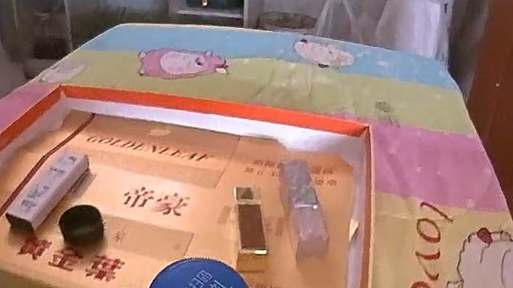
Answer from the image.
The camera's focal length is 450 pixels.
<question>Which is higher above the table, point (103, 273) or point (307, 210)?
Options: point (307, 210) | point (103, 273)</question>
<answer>point (307, 210)</answer>
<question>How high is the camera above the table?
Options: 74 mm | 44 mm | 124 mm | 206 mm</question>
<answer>206 mm</answer>
